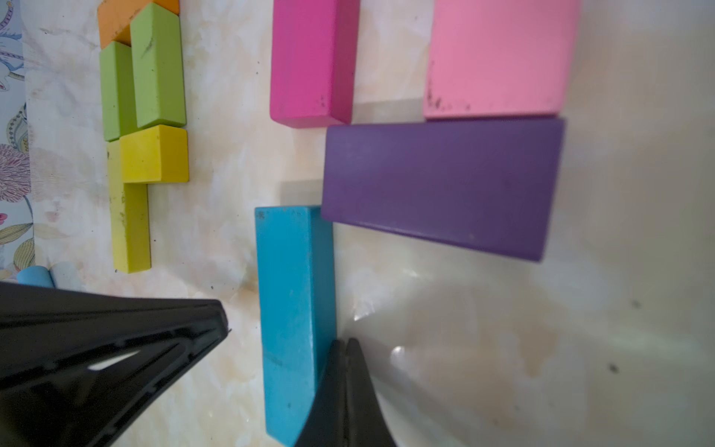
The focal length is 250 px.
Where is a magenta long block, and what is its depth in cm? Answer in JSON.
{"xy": [309, 58], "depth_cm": 8.5}
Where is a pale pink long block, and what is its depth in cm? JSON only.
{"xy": [499, 58], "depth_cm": 5.7}
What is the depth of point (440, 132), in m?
0.065
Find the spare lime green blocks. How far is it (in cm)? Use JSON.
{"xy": [157, 65], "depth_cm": 14.1}
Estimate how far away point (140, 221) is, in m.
0.183
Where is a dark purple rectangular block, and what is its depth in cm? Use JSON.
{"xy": [441, 186], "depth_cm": 6.5}
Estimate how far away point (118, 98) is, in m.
0.172
